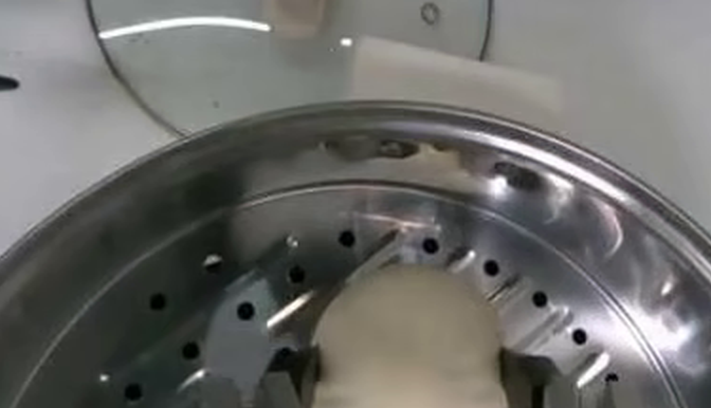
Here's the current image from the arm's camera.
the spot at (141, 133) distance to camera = 40.4 centimetres
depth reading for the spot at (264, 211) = 24.7 centimetres
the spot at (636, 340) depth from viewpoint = 24.7 centimetres
